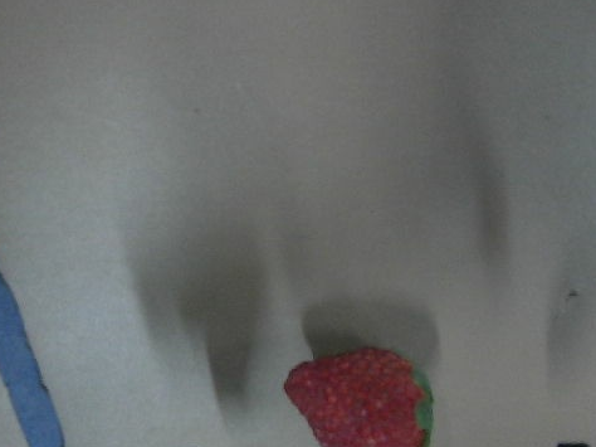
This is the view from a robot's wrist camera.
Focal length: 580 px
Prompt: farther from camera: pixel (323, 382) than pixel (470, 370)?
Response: No

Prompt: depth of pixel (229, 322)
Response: 6.1 in

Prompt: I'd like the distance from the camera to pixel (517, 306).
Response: 6.5 in

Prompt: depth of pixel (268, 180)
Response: 5.8 in

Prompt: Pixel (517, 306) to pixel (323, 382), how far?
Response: 2.5 in

